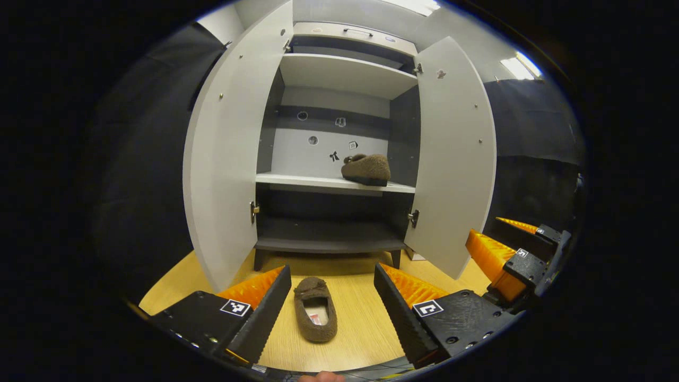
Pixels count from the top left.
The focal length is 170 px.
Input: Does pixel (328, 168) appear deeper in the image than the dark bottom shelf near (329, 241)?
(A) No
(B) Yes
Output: B
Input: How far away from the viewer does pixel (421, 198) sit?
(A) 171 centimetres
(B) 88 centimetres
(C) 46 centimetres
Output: C
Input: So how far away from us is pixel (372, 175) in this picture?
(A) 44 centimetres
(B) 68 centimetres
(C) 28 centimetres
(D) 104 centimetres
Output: A
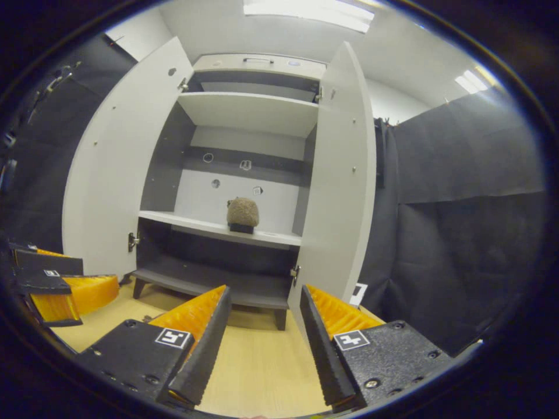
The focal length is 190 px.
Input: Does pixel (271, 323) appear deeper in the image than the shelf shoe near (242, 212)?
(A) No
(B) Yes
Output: B
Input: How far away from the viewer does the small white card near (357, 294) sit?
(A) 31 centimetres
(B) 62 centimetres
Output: B
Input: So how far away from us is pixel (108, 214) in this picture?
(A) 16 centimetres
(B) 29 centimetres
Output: B
